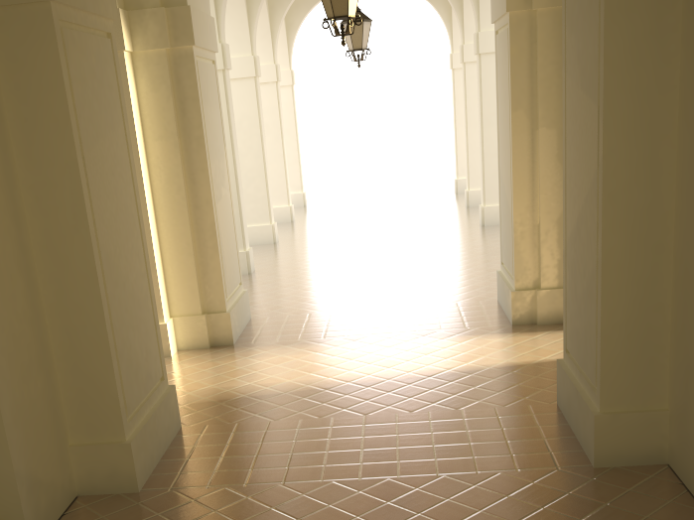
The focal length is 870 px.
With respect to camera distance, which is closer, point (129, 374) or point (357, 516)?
point (357, 516)

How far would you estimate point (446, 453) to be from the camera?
6.92m

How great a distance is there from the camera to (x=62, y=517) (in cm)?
625

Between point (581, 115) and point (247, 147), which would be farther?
point (247, 147)

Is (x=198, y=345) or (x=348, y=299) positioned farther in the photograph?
(x=348, y=299)

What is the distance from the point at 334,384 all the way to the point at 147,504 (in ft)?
9.95

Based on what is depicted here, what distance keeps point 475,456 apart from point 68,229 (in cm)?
355

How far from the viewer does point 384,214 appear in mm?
23529

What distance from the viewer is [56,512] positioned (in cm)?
618

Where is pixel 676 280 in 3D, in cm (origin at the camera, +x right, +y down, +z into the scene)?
(226, 15, 611)

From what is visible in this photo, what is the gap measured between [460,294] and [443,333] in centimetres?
228

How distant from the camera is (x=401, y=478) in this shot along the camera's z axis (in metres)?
6.48

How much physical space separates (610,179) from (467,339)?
449 centimetres

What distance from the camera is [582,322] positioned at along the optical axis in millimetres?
6908

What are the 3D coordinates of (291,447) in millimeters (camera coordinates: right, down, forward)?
(-476, 1597, 7321)

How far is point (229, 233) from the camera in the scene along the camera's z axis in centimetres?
1174

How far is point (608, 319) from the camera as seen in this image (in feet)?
20.6

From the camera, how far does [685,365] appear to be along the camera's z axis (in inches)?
234

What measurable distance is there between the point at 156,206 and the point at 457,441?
5.28 metres

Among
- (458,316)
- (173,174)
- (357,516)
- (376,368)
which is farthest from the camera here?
(458,316)

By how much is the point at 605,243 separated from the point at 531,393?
2449 millimetres

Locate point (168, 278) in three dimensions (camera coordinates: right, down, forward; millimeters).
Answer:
(-2228, 229, 10881)

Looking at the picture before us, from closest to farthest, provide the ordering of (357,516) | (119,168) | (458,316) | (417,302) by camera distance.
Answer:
(357,516), (119,168), (458,316), (417,302)
